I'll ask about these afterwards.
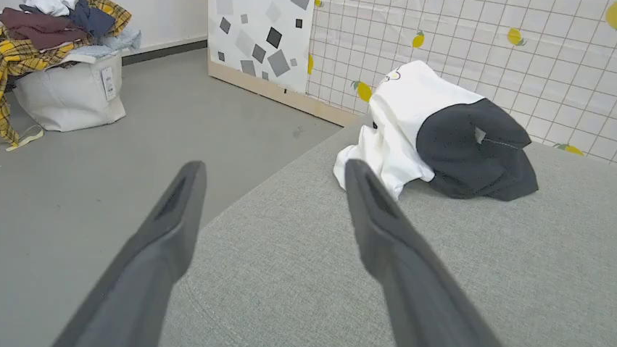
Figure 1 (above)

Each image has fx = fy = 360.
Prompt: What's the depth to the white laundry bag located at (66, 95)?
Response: In this image, the depth of the white laundry bag located at (66, 95) is roughly 1.03 meters.

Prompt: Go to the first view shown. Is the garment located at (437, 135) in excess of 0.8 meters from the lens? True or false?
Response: False

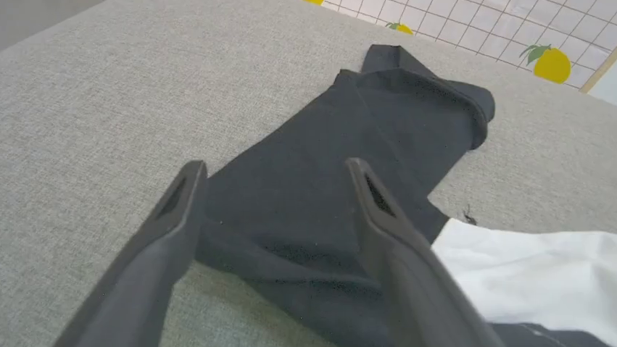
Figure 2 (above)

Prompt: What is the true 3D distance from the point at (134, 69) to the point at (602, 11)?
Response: The distance of the point at (134, 69) from the point at (602, 11) is about 0.91 meters.

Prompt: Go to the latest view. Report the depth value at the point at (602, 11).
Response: The point at (602, 11) is at a depth of 0.74 meters.

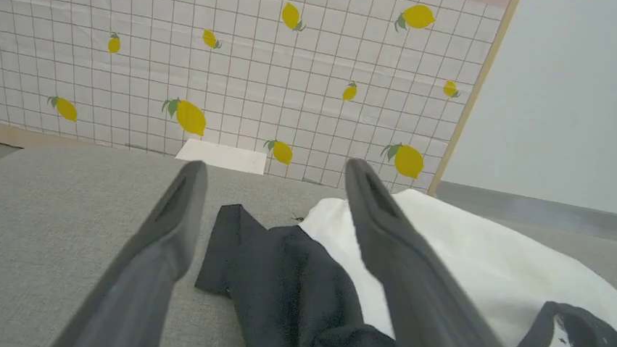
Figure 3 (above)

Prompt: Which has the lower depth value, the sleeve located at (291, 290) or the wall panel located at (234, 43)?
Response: From the camera's viewpoint, the closer of the sleeve located at (291, 290) and the wall panel located at (234, 43) is the sleeve.

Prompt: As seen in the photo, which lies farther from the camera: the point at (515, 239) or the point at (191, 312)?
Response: Given the point at (515, 239) and the point at (191, 312), the farther one from the lens is the point at (515, 239).

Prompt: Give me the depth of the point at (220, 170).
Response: The range from the camera to the point at (220, 170) is 0.42 meters.

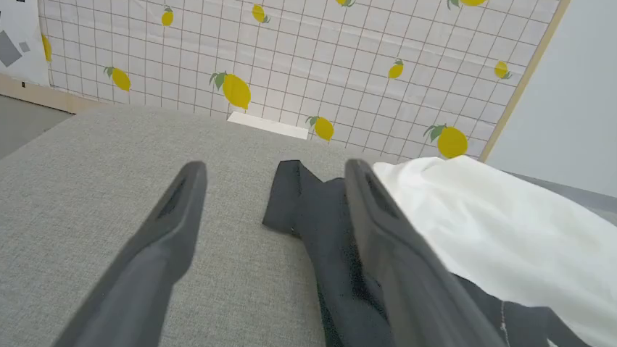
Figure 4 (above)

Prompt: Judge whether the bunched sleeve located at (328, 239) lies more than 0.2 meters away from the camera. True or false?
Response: True

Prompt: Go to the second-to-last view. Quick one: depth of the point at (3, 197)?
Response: Along the camera's viewing axis, the point at (3, 197) is 0.29 meters out.

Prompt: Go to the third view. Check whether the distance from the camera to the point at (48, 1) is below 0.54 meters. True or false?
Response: False

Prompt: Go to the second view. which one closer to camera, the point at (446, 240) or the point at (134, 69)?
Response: Of the two, the point at (446, 240) and the point at (134, 69), the one nearest the camera is the point at (446, 240).

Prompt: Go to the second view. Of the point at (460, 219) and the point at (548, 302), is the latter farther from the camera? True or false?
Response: False

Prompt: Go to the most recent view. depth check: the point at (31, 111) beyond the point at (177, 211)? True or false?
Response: True

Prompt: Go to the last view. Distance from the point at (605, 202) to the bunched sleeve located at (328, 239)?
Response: The distance from the bunched sleeve located at (328, 239) to the point at (605, 202) is 1.35 meters.

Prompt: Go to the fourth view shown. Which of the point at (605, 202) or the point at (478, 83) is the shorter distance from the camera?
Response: Comparing how far the point at (605, 202) and the point at (478, 83) are from the camera, the nearer is the point at (478, 83).

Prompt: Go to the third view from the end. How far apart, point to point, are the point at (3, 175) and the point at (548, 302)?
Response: In the real scene, the point at (3, 175) and the point at (548, 302) are separated by 0.26 meters, point to point.

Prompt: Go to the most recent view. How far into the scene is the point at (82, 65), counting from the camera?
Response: The point at (82, 65) lies at roughly 0.90 meters from the camera.

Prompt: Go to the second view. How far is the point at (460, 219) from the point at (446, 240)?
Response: The distance separating the point at (460, 219) and the point at (446, 240) is roughly 0.02 meters.

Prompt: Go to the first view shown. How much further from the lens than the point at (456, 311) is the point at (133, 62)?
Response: Taking the point at (456, 311) as the reference, the point at (133, 62) is farther away by 1.63 meters.

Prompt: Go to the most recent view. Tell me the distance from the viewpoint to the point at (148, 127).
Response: The range from the camera to the point at (148, 127) is 0.39 meters.

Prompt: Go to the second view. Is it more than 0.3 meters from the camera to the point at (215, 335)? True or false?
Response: False

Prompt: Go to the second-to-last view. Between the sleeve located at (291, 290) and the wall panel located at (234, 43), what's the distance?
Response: The direct distance between the sleeve located at (291, 290) and the wall panel located at (234, 43) works out to 0.69 meters.

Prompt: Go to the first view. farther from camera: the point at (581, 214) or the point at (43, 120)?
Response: Between the point at (43, 120) and the point at (581, 214), the one that lies farther from the camera is the point at (43, 120).

